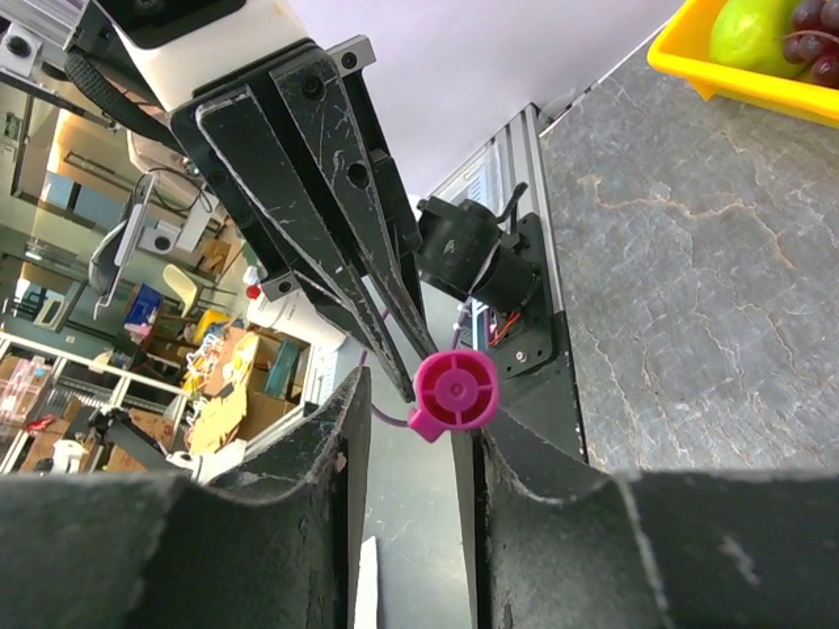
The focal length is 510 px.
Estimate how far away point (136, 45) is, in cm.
17.2
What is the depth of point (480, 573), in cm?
10.0
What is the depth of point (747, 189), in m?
0.39
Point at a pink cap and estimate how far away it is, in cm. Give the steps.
Position in the image: (455, 383)
Endpoints: (417, 396), (498, 396)
Apparent span = 498 − 417 = 81 px
Real span ≈ 1.5 cm
Distance = focal length × real span ÷ apparent span = 510 × 1.5 ÷ 81 = 9.4 cm
